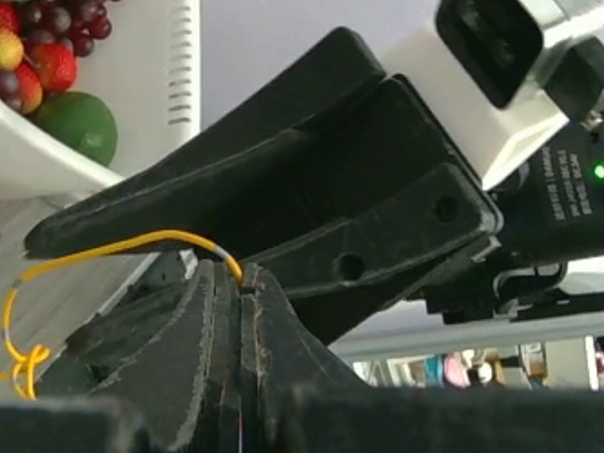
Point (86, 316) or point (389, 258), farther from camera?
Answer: point (86, 316)
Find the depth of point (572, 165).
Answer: 293 millimeters
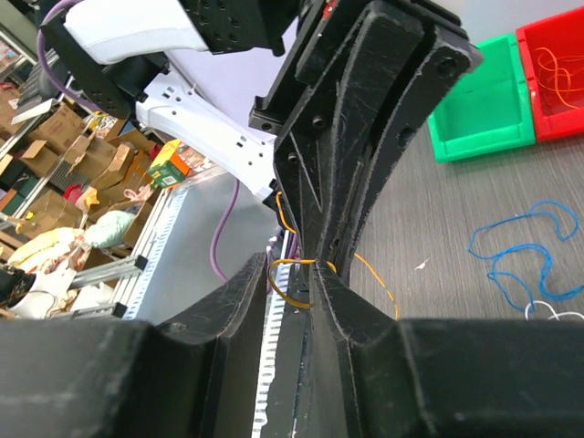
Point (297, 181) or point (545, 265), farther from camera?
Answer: point (545, 265)
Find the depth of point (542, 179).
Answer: 437 millimeters
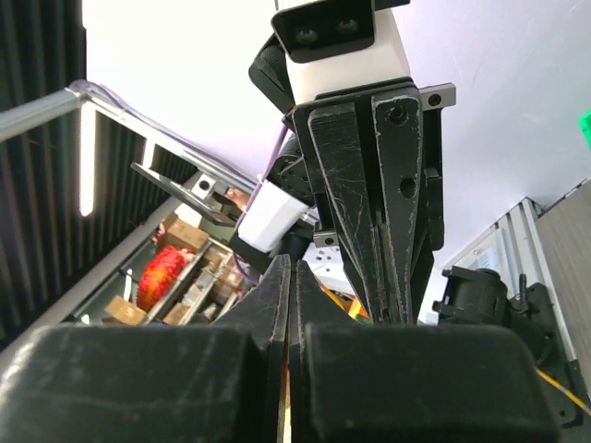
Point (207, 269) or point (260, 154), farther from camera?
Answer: point (207, 269)
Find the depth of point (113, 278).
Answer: 3498 millimeters
